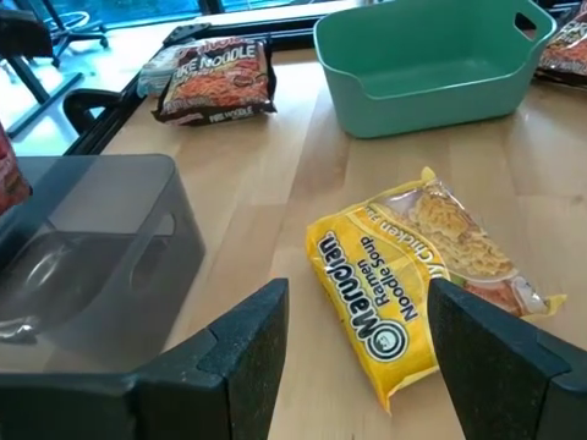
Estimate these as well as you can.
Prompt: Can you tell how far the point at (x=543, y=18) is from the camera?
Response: Its depth is about 336 millimetres.

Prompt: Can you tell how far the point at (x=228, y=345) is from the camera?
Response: Its depth is about 68 millimetres.

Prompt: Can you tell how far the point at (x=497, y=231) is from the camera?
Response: Its depth is about 285 millimetres.

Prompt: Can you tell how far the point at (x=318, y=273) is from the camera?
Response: Its depth is about 270 millimetres.

